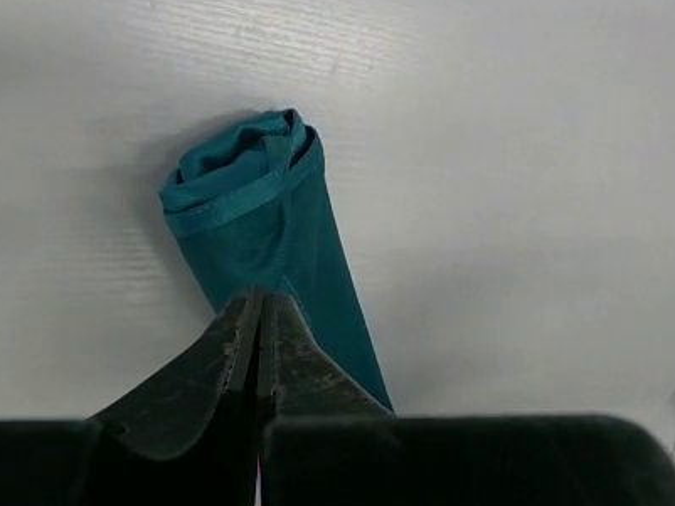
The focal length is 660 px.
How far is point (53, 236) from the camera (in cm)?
24.3
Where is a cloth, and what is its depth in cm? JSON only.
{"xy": [244, 199], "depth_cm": 24.0}
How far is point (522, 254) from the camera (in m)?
0.364
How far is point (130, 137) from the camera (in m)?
0.246
